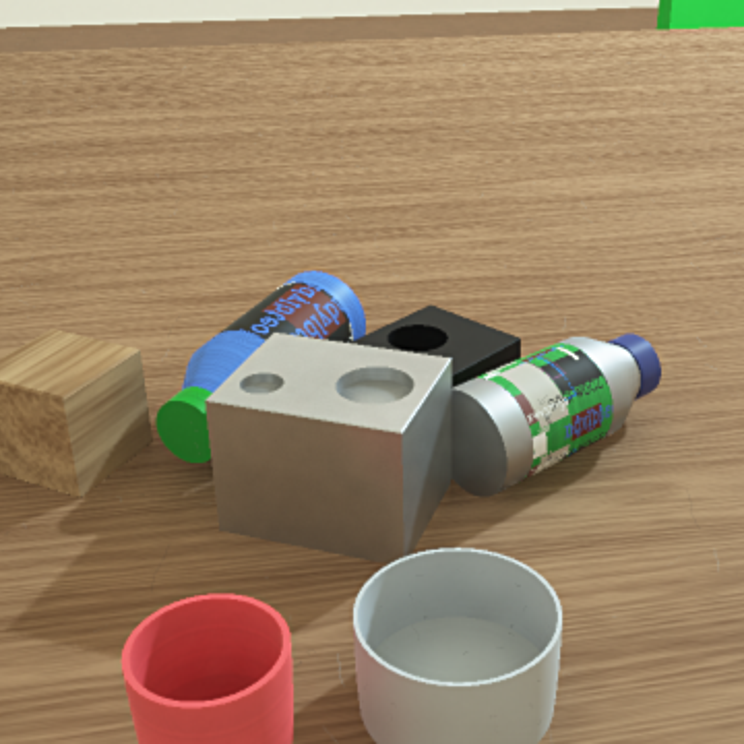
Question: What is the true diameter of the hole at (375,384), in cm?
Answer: 3.1 centimeters

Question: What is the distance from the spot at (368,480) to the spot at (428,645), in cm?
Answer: 6.8 centimeters

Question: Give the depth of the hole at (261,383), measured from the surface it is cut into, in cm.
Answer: 0.4 centimeters

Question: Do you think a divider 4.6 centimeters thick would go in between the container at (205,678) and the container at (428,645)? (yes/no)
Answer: no

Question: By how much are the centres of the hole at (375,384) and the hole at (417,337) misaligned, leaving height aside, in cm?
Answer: 9.4 centimeters

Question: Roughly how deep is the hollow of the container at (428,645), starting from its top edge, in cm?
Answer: 2.9 centimeters

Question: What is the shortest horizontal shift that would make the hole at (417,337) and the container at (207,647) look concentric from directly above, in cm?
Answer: 23.6 centimeters

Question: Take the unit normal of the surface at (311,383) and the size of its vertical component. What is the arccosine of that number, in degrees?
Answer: 0 degrees

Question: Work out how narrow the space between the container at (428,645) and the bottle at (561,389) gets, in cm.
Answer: 7.3 centimeters

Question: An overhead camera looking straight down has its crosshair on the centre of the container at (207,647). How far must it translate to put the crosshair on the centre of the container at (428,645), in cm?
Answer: 7.9 centimeters

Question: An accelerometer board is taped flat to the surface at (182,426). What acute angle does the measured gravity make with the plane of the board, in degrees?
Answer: 0 degrees

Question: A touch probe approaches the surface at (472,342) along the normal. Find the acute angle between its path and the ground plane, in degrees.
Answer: 90 degrees

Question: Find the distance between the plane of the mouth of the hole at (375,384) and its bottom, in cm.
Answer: 0.6 centimeters

